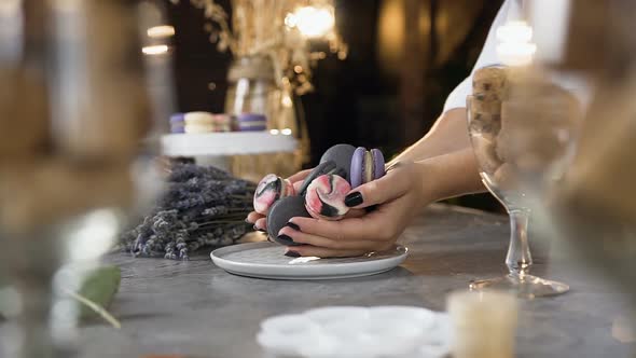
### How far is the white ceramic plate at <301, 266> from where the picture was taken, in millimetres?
Roughly 1126 mm from the viewpoint.

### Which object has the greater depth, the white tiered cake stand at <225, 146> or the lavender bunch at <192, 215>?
The white tiered cake stand, by depth.

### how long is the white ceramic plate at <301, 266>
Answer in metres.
Around 0.191 m, longest side.

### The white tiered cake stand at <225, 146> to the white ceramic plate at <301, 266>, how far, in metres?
About 0.971 m.

